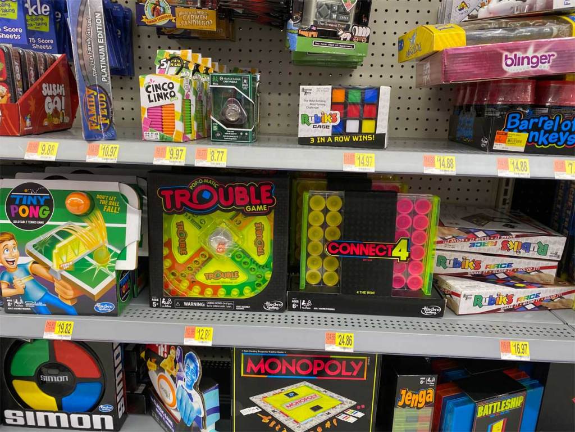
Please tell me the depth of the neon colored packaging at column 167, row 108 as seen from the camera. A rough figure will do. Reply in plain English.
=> The scene depth at the neon colored packaging at column 167, row 108 is 97 centimeters.
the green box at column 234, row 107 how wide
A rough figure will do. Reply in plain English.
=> From the image, the width of the green box at column 234, row 107 is estimated at 9 centimeters.
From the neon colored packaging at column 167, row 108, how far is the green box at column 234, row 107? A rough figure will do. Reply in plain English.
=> The Euclidean distance from the neon colored packaging at column 167, row 108 to the green box at column 234, row 107 measures 13 centimeters.
